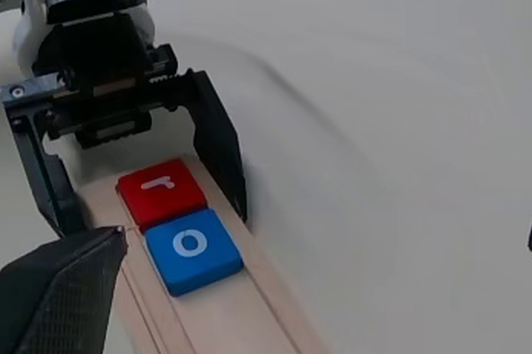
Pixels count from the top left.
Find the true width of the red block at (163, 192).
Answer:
0.032m.
